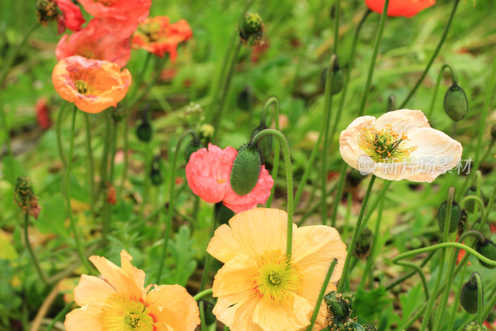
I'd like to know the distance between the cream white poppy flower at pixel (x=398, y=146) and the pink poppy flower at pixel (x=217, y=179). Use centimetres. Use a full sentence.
The cream white poppy flower at pixel (x=398, y=146) and the pink poppy flower at pixel (x=217, y=179) sit about 11.6 cm from each other.
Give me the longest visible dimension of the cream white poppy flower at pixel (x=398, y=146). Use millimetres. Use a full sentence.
From one end to the other, the cream white poppy flower at pixel (x=398, y=146) is roughly 70 mm.
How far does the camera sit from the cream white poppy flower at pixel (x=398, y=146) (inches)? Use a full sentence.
The distance between the lens and the cream white poppy flower at pixel (x=398, y=146) is 17.1 in.
